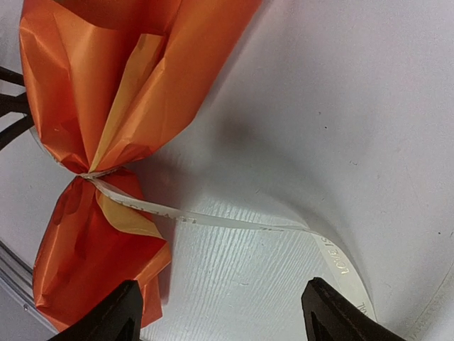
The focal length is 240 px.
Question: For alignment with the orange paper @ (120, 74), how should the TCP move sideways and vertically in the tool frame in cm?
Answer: 5.8 cm left, then 8.2 cm up.

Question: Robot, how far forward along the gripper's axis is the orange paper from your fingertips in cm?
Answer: 7.0 cm.

